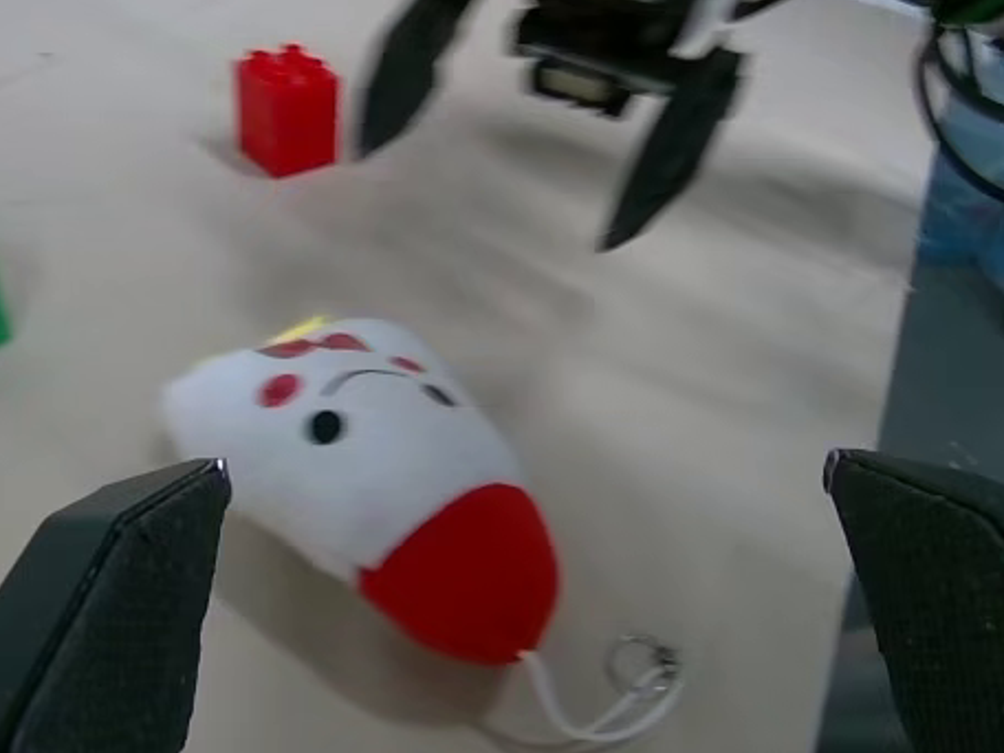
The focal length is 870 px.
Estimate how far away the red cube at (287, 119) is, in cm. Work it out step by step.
True size ≈ 5.0 cm
Endpoints: (284, 45), (291, 175)
Apparent size = √((291 − 284)² + (175 − 45)²) = 130 px
Distance = focal length × true size / apparent size = 870 × 5.0 / 130 = 33.5 cm
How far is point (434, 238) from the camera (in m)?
0.339
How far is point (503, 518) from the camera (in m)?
0.191
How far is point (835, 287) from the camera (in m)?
0.352
